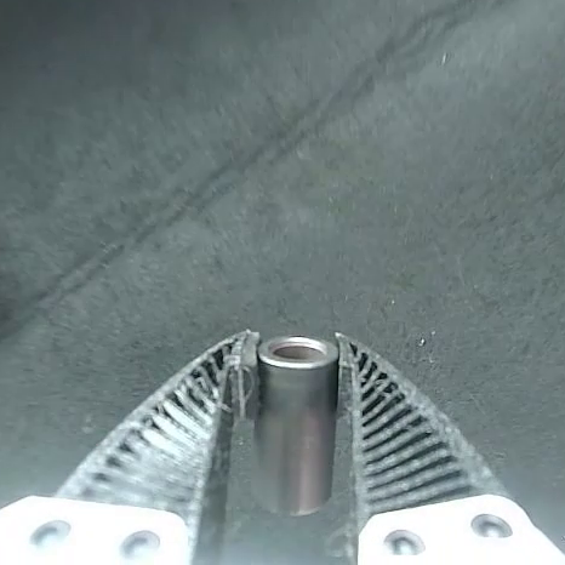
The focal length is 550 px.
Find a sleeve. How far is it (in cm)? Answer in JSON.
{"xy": [296, 449], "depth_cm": 12.2}
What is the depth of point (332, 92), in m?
0.247
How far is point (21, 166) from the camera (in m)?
0.278
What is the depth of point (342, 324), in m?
0.230
